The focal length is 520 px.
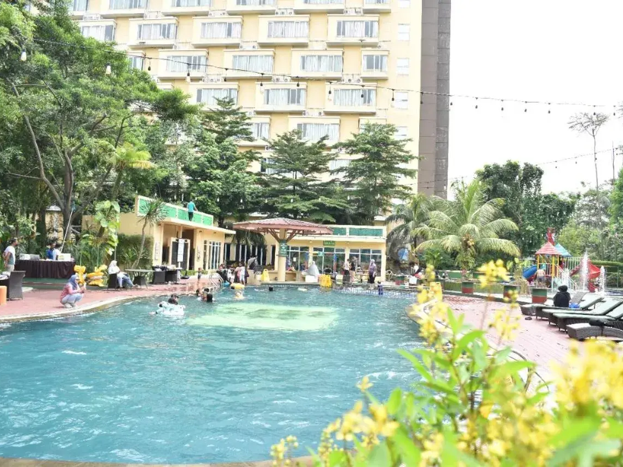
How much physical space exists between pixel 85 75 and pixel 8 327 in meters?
13.7

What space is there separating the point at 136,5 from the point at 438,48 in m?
28.8

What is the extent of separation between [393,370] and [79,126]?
17.4m

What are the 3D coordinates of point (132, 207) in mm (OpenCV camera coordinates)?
(-10225, -1508, 29929)

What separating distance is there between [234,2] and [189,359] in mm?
42565

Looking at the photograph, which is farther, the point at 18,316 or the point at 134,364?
the point at 18,316

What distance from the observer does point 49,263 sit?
19.1 meters

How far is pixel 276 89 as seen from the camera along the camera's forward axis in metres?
44.0

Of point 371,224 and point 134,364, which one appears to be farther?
point 371,224

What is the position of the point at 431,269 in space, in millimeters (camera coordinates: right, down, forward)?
(529, 157, 2272)

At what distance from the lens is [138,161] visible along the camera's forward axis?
22.3m

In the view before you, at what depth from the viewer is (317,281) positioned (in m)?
29.5

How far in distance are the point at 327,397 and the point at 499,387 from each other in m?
6.29

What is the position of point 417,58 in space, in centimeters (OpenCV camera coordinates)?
(889, -1474, 4337)

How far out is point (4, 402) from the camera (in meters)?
6.66

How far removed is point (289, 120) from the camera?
42.4 meters

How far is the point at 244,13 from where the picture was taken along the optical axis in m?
45.6

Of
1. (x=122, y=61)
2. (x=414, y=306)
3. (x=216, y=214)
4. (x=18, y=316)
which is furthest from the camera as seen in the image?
(x=216, y=214)

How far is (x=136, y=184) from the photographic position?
30.9 meters

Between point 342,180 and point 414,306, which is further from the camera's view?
point 342,180

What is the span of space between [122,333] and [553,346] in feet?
29.2

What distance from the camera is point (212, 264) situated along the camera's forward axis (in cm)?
3651

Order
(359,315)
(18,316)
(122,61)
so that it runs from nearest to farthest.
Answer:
(18,316) → (359,315) → (122,61)
